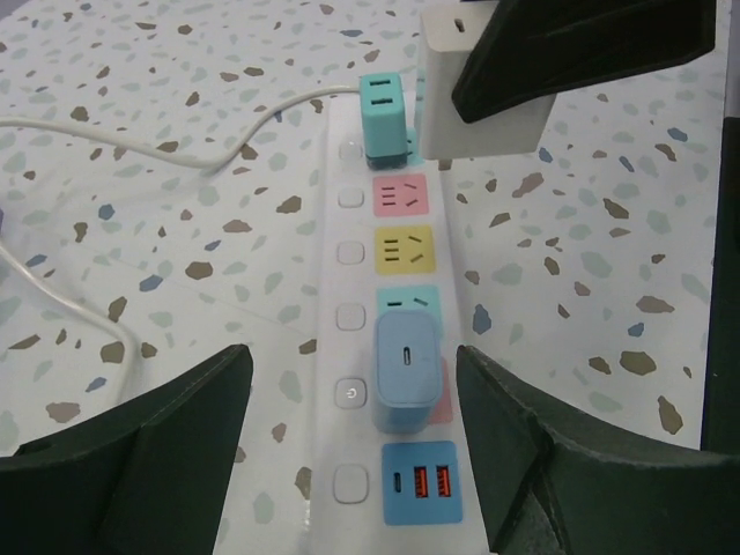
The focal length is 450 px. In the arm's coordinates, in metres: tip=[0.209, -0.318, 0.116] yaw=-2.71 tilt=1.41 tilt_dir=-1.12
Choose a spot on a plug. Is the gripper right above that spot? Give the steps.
Plug: at (453, 28)
Where the gripper would land: (373, 416)
Offset right in the image ≈ 0.040 m
Offset up in the image ≈ 0.107 m
Image right, in the arm's axes = (cos(yaw), sin(yaw)) = (cos(-2.71), sin(-2.71)) = (-0.908, -0.418)
Image up, in the arm's axes = (-sin(yaw), cos(yaw)) = (0.418, -0.908)
Move = offset right × image right + offset up × image up = 0.040 × (-0.908, -0.418) + 0.107 × (0.418, -0.908) = (0.008, -0.114) m
New position = tip + move = (0.209, -0.318) + (0.008, -0.114) = (0.217, -0.432) m
Distance to move = √(0.008² + (-0.114)²) = 0.114 m
Lined up (within 0.02 m)? 0.114 ≥ 0.02, so no
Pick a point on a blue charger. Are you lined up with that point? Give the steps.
Blue charger: at (407, 380)
Where the gripper would land: (373, 416)
Offset right in the image ≈ 0.017 m
Offset up in the image ≈ 0.003 m
Image right, in the arm's axes = (cos(yaw), sin(yaw)) = (cos(-2.71), sin(-2.71)) = (-0.908, -0.418)
Image up, in the arm's axes = (-sin(yaw), cos(yaw)) = (0.418, -0.908)
Move = offset right × image right + offset up × image up = 0.017 × (-0.908, -0.418) + 0.003 × (0.418, -0.908) = (-0.014, -0.010) m
New position = tip + move = (0.209, -0.318) + (-0.014, -0.010) = (0.195, -0.328) m
Distance to move = √((-0.014)² + (-0.010)²) = 0.017 m
Lined up (within 0.02 m)? 0.017 < 0.02, so yes
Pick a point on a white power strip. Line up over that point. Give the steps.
White power strip: at (371, 207)
Where the gripper would land: (373, 416)
Offset right in the image ≈ -0.002 m
Offset up in the image ≈ 0.131 m
Image right, in the arm's axes = (cos(yaw), sin(yaw)) = (cos(-2.71), sin(-2.71)) = (-0.908, -0.418)
Image up, in the arm's axes = (-sin(yaw), cos(yaw)) = (0.418, -0.908)
Move = offset right × image right + offset up × image up = -0.002 × (-0.908, -0.418) + 0.131 × (0.418, -0.908) = (0.057, -0.118) m
New position = tip + move = (0.209, -0.318) + (0.057, -0.118) = (0.266, -0.436) m
Distance to move = √(0.057² + (-0.118)²) = 0.131 m
Lined up to begin with (within 0.02 m)? 0.131 ≥ 0.02, so no
